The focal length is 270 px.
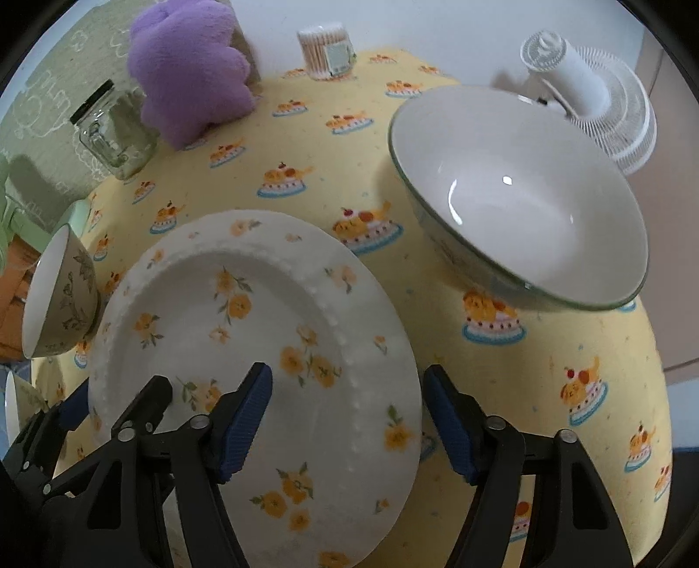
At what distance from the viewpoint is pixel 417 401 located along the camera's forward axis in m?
0.090

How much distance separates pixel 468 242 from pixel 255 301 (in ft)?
0.348

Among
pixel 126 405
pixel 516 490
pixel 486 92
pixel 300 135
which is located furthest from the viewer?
pixel 300 135

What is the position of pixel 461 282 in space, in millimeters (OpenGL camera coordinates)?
(61, 9, -135)

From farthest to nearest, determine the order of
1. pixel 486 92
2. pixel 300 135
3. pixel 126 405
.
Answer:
1. pixel 300 135
2. pixel 126 405
3. pixel 486 92

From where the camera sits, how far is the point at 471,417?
0.251 ft

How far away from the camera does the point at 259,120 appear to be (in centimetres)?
22.0

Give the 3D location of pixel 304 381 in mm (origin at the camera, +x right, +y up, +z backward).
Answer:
(-20, -38, -120)

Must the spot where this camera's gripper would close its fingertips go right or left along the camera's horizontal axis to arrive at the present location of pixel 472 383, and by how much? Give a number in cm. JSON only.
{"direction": "right", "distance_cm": 5.9}

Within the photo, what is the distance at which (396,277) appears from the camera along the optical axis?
0.462ft

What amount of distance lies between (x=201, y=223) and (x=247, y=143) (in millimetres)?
123

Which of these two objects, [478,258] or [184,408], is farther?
[184,408]

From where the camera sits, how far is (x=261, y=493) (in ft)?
0.338

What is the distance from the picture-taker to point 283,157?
0.619ft

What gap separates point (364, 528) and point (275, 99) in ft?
1.182

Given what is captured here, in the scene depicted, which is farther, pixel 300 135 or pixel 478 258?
pixel 300 135

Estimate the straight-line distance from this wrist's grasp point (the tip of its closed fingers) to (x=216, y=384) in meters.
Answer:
0.073

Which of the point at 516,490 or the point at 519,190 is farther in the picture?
the point at 519,190

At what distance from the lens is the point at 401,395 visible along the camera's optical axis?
9.2 cm

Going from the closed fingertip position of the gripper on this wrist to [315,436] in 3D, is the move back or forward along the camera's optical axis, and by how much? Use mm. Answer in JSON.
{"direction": "back", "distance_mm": 21}

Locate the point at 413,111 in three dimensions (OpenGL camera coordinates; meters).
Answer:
(0.029, 0.082, -0.094)

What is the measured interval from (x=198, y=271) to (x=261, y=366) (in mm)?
71

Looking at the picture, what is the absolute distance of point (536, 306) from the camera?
7.2 cm

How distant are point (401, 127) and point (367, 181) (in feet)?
0.257

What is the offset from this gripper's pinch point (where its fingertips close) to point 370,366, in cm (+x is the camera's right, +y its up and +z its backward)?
(0.8, 1.2, 3.2)

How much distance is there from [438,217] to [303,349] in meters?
0.083

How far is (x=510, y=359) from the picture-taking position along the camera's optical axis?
11.7 cm
